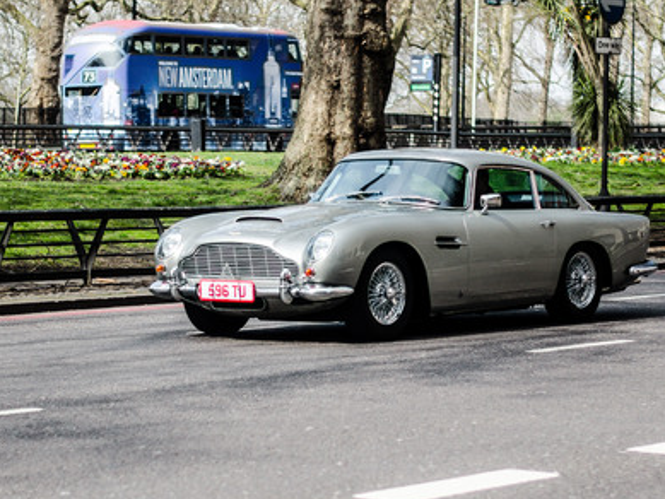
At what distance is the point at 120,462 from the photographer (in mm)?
7095

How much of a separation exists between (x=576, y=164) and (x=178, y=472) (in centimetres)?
3088

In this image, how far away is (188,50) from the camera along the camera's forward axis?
5076 cm

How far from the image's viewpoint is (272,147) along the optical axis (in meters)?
50.8

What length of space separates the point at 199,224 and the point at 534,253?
2.77 m

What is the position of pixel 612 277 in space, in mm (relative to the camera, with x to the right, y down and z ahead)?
(2440, 245, 14322)

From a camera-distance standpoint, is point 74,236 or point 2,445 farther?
point 74,236

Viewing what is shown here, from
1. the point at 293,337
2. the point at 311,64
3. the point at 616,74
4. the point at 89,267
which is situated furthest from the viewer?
the point at 616,74

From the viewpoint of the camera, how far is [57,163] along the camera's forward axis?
28152mm

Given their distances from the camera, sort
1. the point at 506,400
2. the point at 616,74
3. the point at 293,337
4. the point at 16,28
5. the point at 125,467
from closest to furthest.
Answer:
the point at 125,467
the point at 506,400
the point at 293,337
the point at 616,74
the point at 16,28

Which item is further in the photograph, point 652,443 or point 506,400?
point 506,400

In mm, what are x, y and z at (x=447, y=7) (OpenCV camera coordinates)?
(5487, -11590, 78753)

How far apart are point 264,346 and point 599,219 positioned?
11.9ft

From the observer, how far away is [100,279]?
18515 millimetres

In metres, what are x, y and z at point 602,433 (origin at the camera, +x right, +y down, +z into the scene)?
(1.31, 0.89, 7.97)

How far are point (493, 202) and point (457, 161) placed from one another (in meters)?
0.50

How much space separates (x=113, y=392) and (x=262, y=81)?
44.0m

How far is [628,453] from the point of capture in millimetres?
7387

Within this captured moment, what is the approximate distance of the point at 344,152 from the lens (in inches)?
891

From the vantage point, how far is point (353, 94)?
74.6 feet

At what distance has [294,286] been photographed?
11.7m

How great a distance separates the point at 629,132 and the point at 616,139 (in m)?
0.85

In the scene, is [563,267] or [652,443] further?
[563,267]
